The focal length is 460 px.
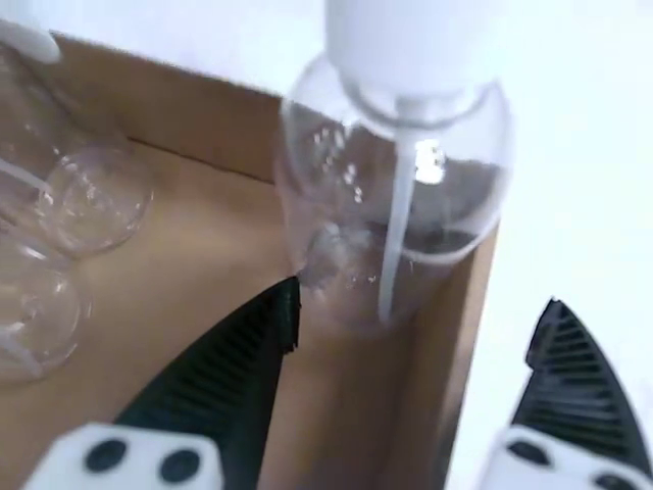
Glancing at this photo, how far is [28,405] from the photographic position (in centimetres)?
14.9

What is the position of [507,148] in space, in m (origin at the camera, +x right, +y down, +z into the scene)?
(0.073, -0.041, 0.196)

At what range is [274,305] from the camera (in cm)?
11.9

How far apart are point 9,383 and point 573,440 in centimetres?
16.5

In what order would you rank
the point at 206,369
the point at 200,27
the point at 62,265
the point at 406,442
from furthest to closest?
1. the point at 200,27
2. the point at 62,265
3. the point at 406,442
4. the point at 206,369

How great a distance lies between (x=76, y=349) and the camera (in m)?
0.16

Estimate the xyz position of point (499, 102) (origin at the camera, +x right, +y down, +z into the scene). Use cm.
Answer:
(7.2, -6.3, 20.5)

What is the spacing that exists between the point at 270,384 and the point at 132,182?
107mm

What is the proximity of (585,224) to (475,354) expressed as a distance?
0.07m

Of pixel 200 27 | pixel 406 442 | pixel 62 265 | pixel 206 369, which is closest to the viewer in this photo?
pixel 206 369

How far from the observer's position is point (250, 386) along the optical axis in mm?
96

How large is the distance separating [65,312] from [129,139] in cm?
7.1

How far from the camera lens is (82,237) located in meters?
0.17

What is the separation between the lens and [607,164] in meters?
0.20

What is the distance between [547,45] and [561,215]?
91 mm

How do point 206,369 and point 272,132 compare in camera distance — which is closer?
point 206,369

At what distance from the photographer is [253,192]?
0.596 ft

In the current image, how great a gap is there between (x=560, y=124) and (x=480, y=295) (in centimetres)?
12.5

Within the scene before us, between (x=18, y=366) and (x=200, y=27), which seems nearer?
(x=18, y=366)

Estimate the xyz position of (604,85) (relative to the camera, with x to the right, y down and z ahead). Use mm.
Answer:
(123, -73, 212)

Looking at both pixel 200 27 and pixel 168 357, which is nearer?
pixel 168 357

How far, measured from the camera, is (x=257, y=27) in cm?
21.8

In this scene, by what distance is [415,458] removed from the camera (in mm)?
113
